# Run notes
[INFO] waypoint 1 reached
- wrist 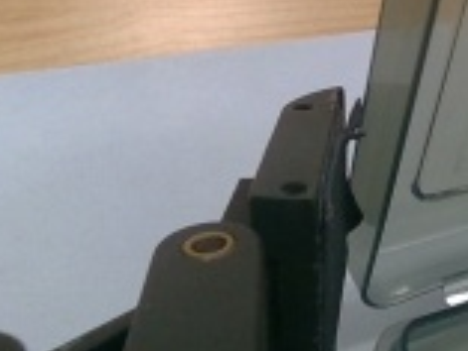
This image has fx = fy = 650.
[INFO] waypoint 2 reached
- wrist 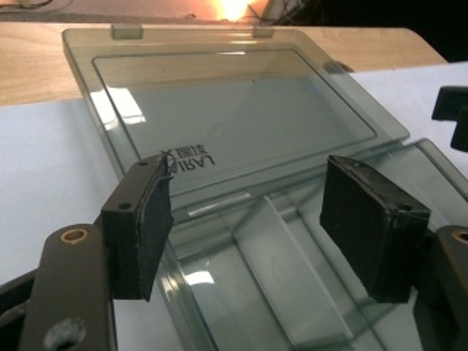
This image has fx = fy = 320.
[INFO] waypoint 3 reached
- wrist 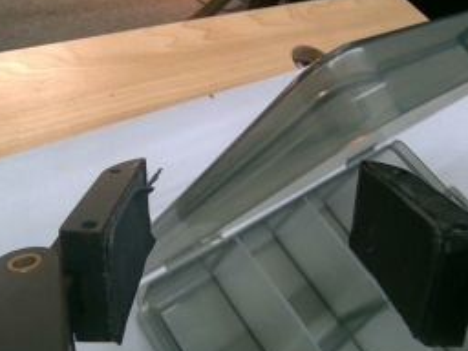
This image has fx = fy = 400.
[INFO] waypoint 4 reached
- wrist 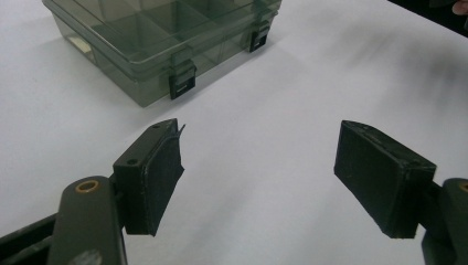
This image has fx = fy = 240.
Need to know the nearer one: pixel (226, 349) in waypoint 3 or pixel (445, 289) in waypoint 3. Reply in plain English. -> Of pixel (226, 349) in waypoint 3 and pixel (445, 289) in waypoint 3, the camera is closer to pixel (445, 289) in waypoint 3.
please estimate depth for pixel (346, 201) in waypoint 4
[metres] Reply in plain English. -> The distance from the camera to pixel (346, 201) in waypoint 4 is 0.188m.
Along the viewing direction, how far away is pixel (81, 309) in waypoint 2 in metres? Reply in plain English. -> From the lens, pixel (81, 309) in waypoint 2 is about 0.048m away.
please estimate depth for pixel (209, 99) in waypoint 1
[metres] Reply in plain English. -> The camera sees pixel (209, 99) in waypoint 1 at a depth of 0.187m.
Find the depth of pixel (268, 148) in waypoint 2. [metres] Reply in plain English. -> From the lens, pixel (268, 148) in waypoint 2 is about 0.215m away.
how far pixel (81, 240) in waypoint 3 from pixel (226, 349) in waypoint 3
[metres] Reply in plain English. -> distance from pixel (81, 240) in waypoint 3 to pixel (226, 349) in waypoint 3 is roughly 0.144m
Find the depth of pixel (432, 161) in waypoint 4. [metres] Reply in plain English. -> The z-distance from the camera to pixel (432, 161) in waypoint 4 is 0.236m.
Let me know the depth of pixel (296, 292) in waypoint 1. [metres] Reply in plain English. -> The camera sees pixel (296, 292) in waypoint 1 at a depth of 0.078m.
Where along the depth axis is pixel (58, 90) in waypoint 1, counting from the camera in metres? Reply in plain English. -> Measured from the camera, pixel (58, 90) in waypoint 1 is 0.184m away.
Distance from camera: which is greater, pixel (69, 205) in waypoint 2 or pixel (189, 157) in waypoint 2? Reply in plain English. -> Comparing how far pixel (69, 205) in waypoint 2 and pixel (189, 157) in waypoint 2 are from the camera, the farther is pixel (189, 157) in waypoint 2.
